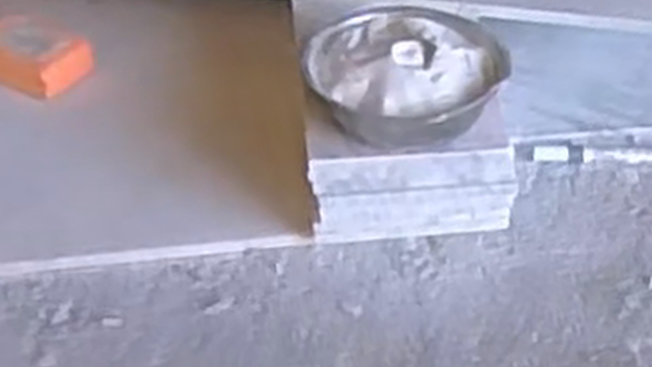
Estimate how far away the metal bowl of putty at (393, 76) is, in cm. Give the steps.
Endpoints: (303, 71), (509, 71)
True size ≈ 15.5 cm
Size in the image = 509 − 303 = 206 px
Focal length ≈ 1230 px
Depth = focal length × true size ÷ size in the image = 1230 × 15.5 ÷ 206 = 92.5 cm
